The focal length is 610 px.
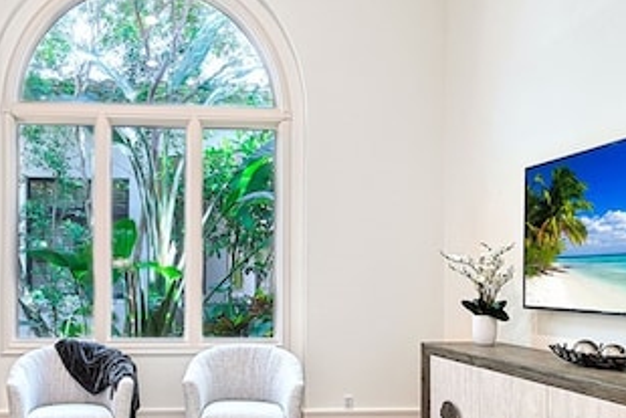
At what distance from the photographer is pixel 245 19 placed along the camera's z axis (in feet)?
15.0

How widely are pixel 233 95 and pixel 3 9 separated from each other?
1732 mm

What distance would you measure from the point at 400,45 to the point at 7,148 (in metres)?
2.93

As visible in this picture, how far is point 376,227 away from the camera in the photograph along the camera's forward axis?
460cm

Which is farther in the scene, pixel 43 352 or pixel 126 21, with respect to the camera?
pixel 126 21

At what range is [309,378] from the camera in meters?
4.36

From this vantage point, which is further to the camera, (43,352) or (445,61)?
(445,61)

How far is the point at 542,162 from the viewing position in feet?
12.4

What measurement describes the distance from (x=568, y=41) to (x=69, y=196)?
3.20m

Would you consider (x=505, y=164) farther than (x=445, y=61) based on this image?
No

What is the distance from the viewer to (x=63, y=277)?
4.13 metres

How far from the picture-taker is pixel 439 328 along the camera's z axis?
15.3 feet

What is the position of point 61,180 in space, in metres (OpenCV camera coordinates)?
(-1.82, -0.22, 4.18)

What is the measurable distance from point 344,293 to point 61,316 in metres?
2.06

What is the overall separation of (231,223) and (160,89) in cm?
112

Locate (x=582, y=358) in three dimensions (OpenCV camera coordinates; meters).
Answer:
(1.13, 0.66, 2.91)

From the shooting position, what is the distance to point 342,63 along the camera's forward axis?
4640 millimetres

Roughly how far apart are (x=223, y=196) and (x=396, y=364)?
176 centimetres

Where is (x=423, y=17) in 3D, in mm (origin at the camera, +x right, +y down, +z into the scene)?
(743, -1376, 4853)

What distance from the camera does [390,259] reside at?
15.1 feet

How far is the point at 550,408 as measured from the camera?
280cm
